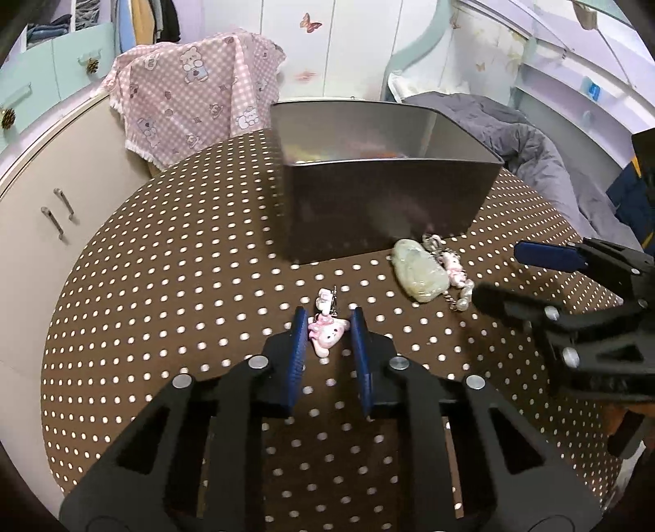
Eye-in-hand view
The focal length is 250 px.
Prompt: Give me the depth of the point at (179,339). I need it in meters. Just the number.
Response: 0.113

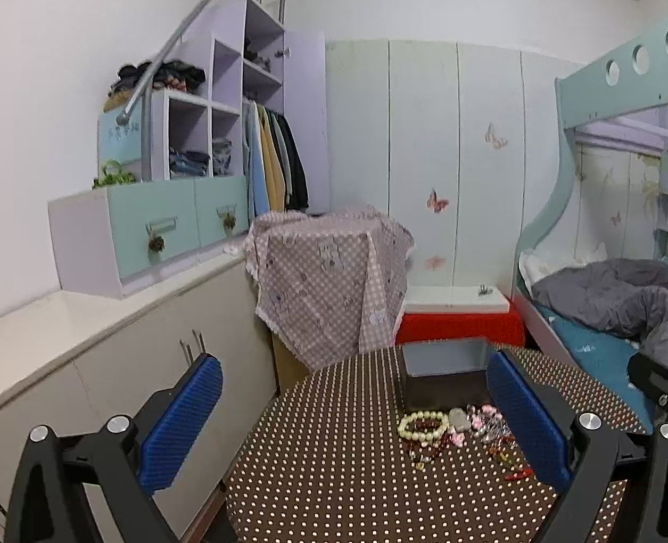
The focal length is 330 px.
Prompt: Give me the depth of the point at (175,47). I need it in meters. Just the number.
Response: 0.986

